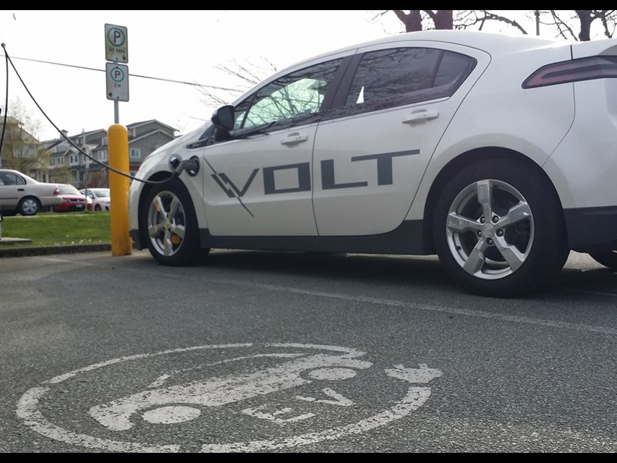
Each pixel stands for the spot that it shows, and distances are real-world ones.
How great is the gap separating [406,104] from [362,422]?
2953mm

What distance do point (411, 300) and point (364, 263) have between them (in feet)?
7.40

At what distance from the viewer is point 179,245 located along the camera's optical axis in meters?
6.48

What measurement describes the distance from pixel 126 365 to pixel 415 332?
1.37 meters

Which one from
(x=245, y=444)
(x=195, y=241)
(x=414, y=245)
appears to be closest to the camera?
(x=245, y=444)

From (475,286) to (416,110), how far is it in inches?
47.5

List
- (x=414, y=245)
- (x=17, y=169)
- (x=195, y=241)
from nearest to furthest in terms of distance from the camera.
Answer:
(x=414, y=245), (x=195, y=241), (x=17, y=169)

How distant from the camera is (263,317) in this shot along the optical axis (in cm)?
388

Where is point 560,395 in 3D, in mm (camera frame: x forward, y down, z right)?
(2354, 553, 849)

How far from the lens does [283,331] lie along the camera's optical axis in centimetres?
350

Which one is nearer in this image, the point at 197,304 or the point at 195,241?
the point at 197,304

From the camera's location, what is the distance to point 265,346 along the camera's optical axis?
318 cm

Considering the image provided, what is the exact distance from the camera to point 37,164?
5690 centimetres

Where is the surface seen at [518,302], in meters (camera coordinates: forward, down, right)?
(4.11, 0.41, 1.24)

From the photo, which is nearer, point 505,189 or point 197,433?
point 197,433

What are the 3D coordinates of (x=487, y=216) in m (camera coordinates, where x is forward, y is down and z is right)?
(4.20, -0.09, 1.08)

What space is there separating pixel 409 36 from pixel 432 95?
65 cm

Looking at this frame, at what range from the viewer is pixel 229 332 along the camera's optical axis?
351 centimetres

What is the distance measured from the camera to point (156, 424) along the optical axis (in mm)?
2177

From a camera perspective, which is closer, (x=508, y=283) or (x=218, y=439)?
(x=218, y=439)

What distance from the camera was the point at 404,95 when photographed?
4758 millimetres

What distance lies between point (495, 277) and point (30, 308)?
288 centimetres

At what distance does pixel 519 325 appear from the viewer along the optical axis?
3461mm
